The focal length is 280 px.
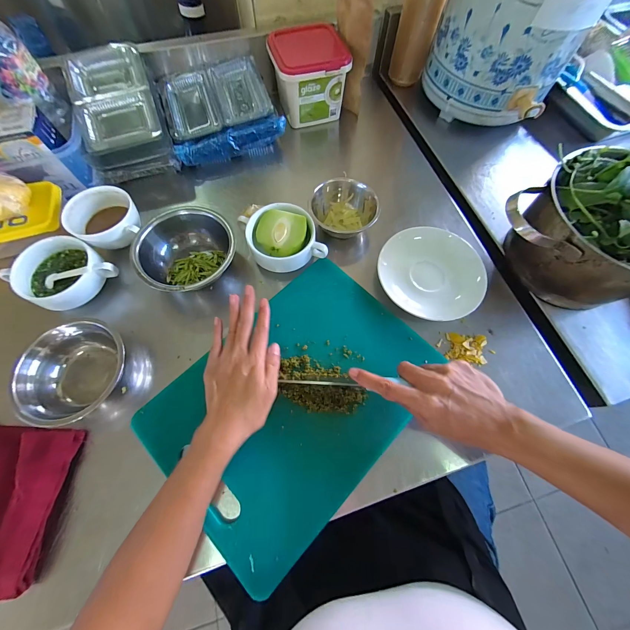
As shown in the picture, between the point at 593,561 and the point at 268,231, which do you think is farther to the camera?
the point at 593,561

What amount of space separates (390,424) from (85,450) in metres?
0.381

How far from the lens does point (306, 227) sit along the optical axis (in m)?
0.409

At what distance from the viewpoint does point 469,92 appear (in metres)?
0.504

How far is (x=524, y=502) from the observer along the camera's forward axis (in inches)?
42.93

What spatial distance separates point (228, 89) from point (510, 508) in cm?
164.9

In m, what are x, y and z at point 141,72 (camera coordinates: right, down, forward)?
(-0.292, -0.409, 0.465)

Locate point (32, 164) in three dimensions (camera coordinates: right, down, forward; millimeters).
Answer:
(-432, -231, 422)

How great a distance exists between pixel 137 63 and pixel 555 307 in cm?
78.0

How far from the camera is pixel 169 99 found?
0.514 meters

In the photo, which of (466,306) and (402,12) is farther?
(402,12)

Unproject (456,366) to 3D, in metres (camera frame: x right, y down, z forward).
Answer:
(0.152, 0.056, 0.297)

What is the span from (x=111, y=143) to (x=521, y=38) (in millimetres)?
665

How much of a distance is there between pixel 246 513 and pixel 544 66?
31.25 inches

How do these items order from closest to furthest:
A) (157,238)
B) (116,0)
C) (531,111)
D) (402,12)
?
(157,238), (531,111), (402,12), (116,0)

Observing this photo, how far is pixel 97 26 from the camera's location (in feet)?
3.820

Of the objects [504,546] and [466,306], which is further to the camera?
[504,546]

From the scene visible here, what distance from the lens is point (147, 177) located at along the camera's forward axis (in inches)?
20.48

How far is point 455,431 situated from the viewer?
0.279m

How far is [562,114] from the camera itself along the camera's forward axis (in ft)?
1.884

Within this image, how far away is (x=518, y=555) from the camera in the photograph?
1.084m

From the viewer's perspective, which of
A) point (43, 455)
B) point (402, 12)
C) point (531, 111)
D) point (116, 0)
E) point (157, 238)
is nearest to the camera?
point (43, 455)

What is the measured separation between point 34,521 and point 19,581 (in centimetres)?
4.9
